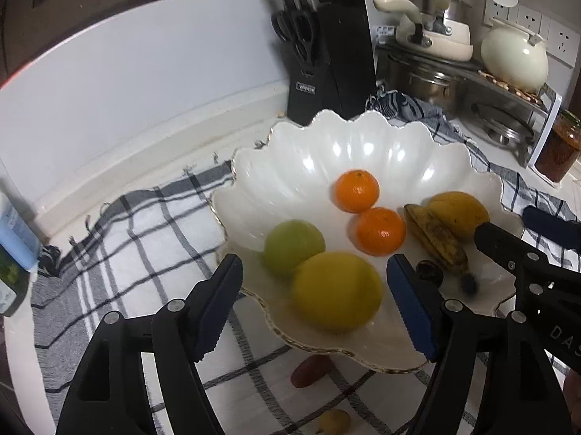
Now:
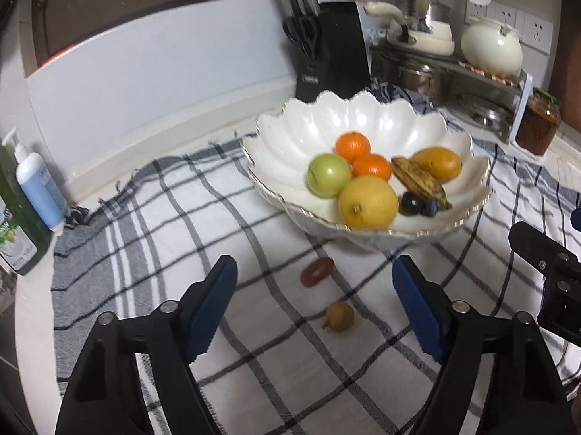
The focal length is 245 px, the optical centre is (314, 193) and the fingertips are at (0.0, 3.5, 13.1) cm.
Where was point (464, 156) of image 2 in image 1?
[493, 208]
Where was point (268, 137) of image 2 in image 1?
[249, 179]
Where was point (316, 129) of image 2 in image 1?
[312, 162]
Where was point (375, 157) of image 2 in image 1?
[385, 215]
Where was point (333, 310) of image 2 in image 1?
[328, 421]
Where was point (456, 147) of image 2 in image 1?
[483, 193]
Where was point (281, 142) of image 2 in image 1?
[267, 183]
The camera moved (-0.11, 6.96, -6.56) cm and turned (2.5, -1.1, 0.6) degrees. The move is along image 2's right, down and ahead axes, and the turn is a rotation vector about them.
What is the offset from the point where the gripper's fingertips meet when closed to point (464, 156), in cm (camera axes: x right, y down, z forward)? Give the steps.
Same point in image 1: (493, 208)
Lens distortion: too large to triangulate
Depth by eye ~ 27.0 cm
Right of the camera ~ 19.4 cm
Down from the camera ~ -4.8 cm
From the fingertips = (right, down, depth) - fingertips = (19.4, -4.8, 27.0) - (0.0, 3.5, 13.1) = (19.4, -8.3, 13.9) cm
Between the fingers? no
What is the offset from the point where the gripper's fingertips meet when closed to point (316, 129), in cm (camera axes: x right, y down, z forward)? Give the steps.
Same point in image 1: (312, 162)
Lens distortion: small
With the camera's turn undone = (312, 162) rotated by (-2.5, 1.1, -0.6) degrees = (316, 173)
Shift in y = 173 - 129 = 44 px
Pixels from centre = 173 - 193 = -20 px
Depth = (focal length * move down - pixels from centre * move ahead) / shift = (245 * 6.96 - (-20) * (-6.56)) / 44 = (1705.2 - 131.2) / 44 = 1574 / 44 = 35.8 cm
Right of the camera ~ 0.3 cm
Down from the camera ~ -9.6 cm
From the fingertips = (right, down, depth) - fingertips = (0.3, -9.6, 35.8) - (0.0, 3.5, 13.1) = (0.3, -13.1, 22.7) cm
Between the fingers? no
